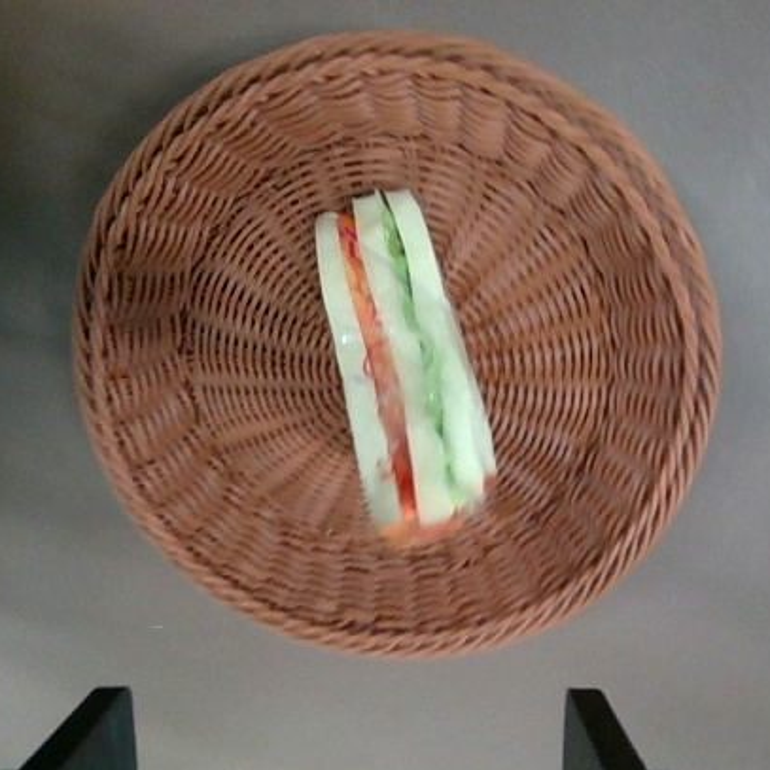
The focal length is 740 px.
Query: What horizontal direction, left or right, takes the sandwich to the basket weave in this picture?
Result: Left.
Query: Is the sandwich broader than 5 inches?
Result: No.
